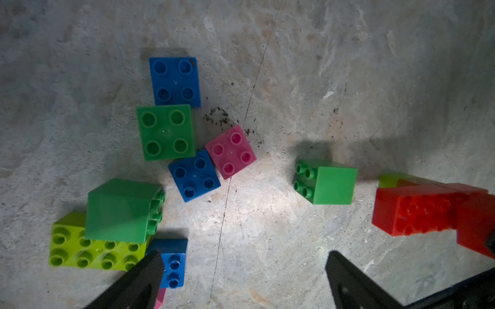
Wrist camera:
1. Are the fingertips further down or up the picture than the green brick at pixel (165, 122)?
down
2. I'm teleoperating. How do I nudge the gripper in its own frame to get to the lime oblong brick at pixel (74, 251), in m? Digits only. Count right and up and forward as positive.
(-0.127, -0.029, 0.023)
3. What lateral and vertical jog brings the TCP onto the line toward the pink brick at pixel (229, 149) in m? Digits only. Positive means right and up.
(-0.012, 0.030)
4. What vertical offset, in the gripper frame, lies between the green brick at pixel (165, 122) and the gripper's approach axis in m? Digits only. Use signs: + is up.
0.057
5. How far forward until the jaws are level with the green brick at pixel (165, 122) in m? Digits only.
0.044
